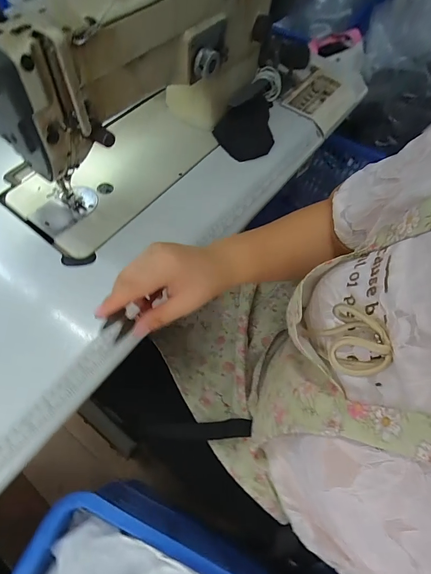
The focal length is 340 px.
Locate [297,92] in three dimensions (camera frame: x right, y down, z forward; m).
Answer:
(0.158, -0.381, 0.665)

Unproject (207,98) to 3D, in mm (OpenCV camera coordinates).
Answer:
(-14, -291, 516)

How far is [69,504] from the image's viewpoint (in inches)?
17.32

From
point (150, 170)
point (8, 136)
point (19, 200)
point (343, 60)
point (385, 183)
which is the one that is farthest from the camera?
point (343, 60)

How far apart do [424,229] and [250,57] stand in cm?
46.3

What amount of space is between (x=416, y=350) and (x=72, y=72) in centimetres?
36.7

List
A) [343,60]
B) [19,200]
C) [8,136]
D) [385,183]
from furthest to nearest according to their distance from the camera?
[343,60] → [19,200] → [8,136] → [385,183]

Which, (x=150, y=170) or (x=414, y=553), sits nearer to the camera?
(x=414, y=553)

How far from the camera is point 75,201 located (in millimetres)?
477

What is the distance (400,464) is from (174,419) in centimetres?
36.5

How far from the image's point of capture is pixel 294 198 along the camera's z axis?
96.1cm

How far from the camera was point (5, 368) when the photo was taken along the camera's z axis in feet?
2.088

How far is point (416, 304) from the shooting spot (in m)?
0.231

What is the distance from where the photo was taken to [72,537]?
0.440m

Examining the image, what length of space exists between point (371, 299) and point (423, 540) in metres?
0.148

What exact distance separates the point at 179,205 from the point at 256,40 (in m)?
0.298

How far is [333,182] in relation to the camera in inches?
35.82

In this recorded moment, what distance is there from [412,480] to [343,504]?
0.052m

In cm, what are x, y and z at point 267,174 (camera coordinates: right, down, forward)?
(8.2, -18.2, 55.0)

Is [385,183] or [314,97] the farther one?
[314,97]

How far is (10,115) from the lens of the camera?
1.036 feet

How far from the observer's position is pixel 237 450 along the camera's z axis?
18.50 inches

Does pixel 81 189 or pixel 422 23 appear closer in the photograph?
pixel 81 189
